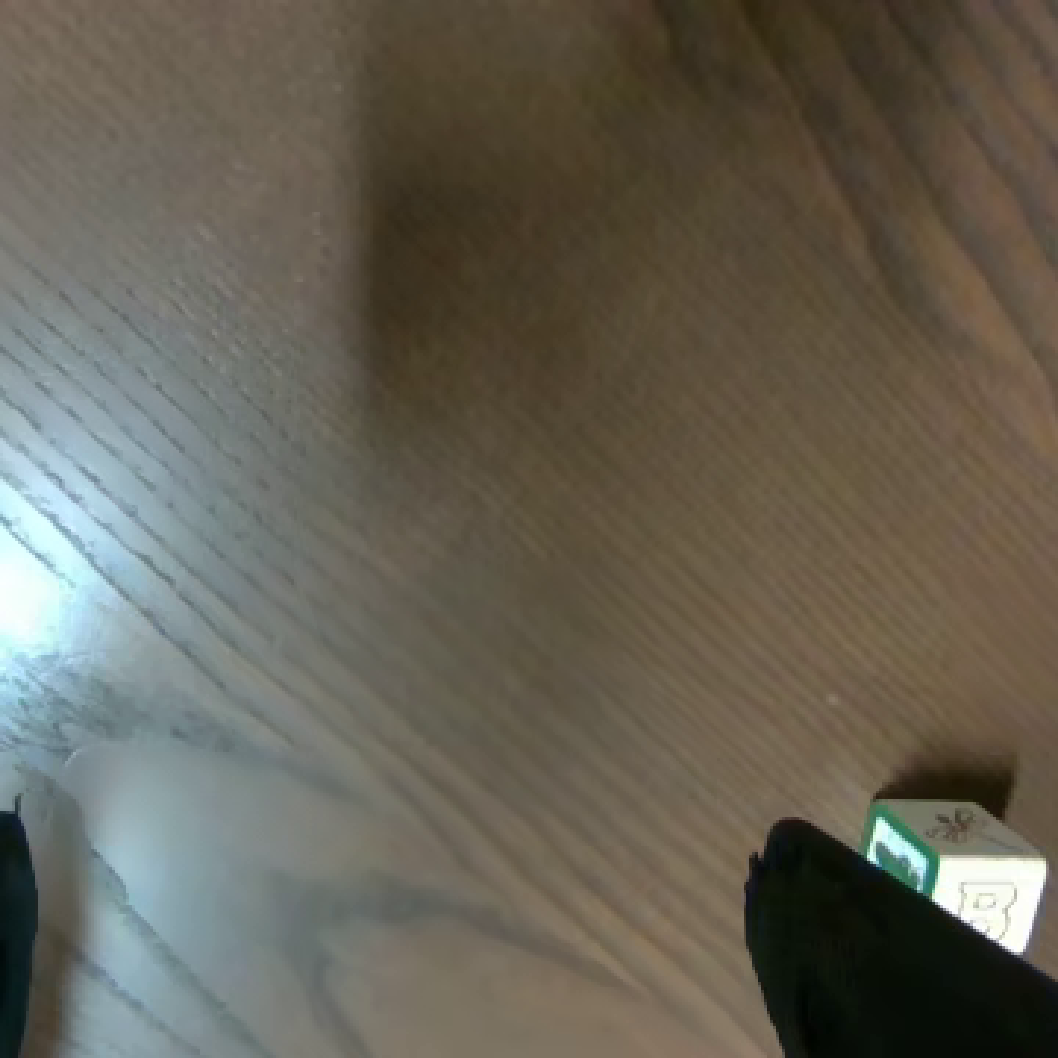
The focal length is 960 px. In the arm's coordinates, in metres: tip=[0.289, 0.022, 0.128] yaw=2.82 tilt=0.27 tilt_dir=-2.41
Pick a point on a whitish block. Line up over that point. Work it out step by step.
Whitish block: pixel (938, 841)
Spot straight below the gripper: (312, 543)
Gap right in the picture ≈ 0.159 m
Gap up in the picture ≈ -0.077 m
Picture right, in the arm's axes = (cos(yaw), sin(yaw)) = (cos(2.82), sin(2.82)) = (-0.949, 0.316)
Picture up, in the arm's axes = (-sin(yaw), cos(yaw)) = (-0.316, -0.949)
Move = gap right * picture right + gap up * picture up = 0.159 * (-0.949, 0.316) + (-0.077) * (-0.316, -0.949) = (-0.127, 0.123) m
Goal = tip + move = (0.289, 0.022) + (-0.127, 0.123) = (0.162, 0.145) m
Distance to move = sqrt((-0.127)^2 + 0.123^2) = 0.177 m
Lined up to begin with (within 0.02 m)? 0.177 >= 0.02, so no
